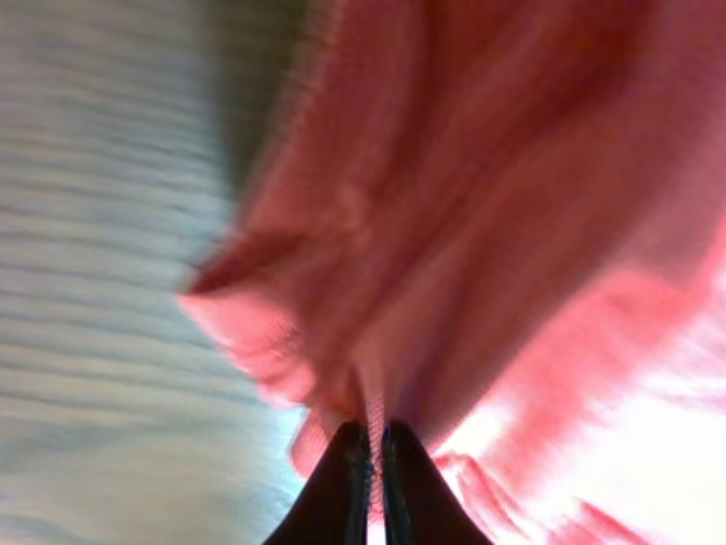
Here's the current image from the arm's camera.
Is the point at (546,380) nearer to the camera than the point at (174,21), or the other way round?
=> It looks like the point at (174,21) is nearer.
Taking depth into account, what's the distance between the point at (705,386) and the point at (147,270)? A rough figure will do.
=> Looks like 5 inches.
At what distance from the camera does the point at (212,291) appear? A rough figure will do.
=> Roughly 4 inches.
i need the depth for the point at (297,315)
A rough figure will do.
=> 4 inches, roughly.
